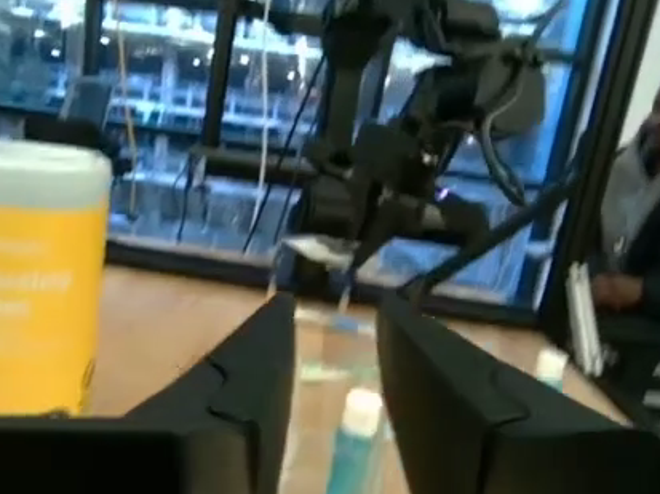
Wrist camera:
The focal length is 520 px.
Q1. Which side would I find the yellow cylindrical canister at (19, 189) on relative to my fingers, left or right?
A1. Left.

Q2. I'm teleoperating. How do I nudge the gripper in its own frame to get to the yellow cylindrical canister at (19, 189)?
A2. 6.6 inches left, 1.1 inches down, 7.6 inches forward.

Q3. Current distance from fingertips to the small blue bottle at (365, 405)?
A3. 9.3 inches.

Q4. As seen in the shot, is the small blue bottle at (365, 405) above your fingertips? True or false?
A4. False.

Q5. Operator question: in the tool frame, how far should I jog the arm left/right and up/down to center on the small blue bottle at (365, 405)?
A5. 1.5 inches right, 6.3 inches down.

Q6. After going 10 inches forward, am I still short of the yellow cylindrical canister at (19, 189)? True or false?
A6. False.

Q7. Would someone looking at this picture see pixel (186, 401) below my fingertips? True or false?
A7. True.

